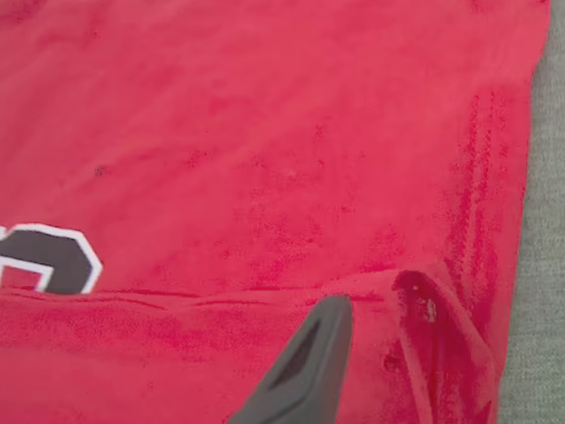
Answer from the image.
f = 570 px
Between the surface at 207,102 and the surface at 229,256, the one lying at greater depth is the surface at 207,102.
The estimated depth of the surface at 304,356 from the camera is 9.3 cm.
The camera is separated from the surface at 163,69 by 26.1 cm.
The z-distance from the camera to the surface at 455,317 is 14.4 cm.
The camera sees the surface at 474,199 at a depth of 16.4 cm.
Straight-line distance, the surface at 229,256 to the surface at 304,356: 10.4 cm.
